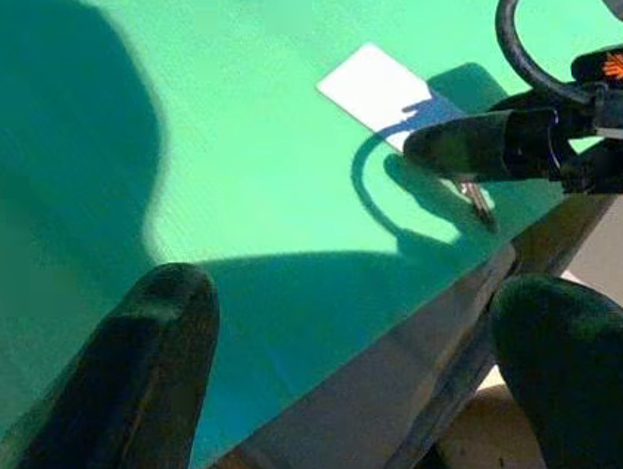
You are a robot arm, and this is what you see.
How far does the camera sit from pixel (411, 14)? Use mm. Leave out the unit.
343
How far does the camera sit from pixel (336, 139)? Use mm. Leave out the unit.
297
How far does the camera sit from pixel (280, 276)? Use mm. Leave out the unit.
261
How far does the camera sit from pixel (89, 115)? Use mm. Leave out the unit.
273
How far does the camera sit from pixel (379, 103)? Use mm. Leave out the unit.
311
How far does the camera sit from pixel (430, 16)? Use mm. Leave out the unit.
346
